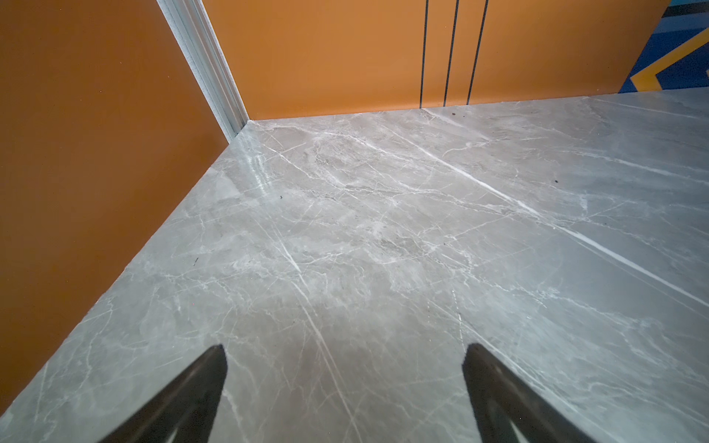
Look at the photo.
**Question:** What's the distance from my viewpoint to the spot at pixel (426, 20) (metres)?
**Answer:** About 0.335 metres.

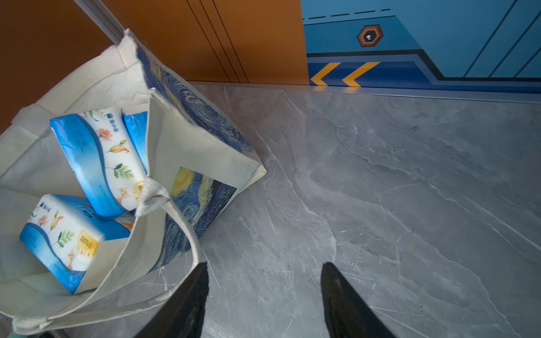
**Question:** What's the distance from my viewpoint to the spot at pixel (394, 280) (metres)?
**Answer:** About 0.298 metres.

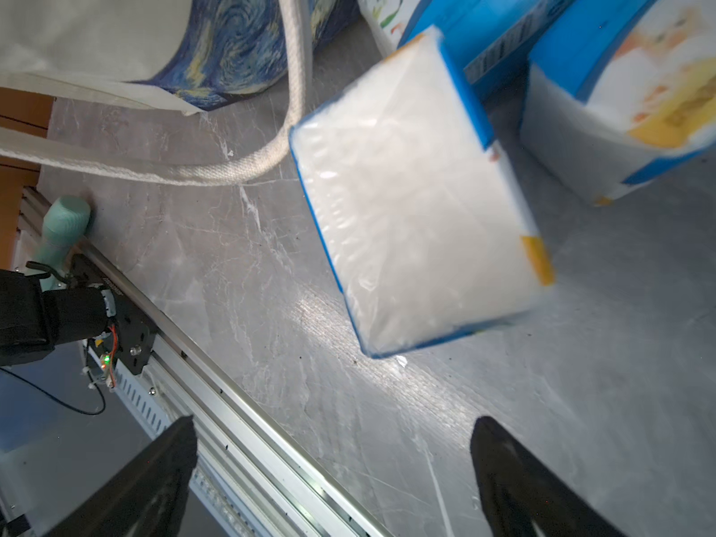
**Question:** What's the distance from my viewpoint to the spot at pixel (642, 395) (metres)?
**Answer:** About 0.189 metres.

